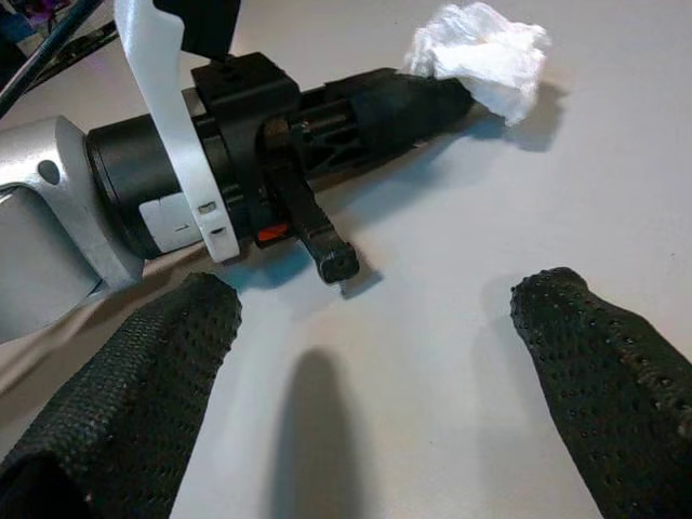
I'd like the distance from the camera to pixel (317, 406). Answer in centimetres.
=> 11.9
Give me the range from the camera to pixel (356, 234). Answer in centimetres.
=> 16.0
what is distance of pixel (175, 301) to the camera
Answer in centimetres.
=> 8.0
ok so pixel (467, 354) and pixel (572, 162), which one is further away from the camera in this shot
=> pixel (572, 162)
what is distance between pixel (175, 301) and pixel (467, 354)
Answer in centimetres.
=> 7.1
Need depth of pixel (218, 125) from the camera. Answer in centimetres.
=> 13.0
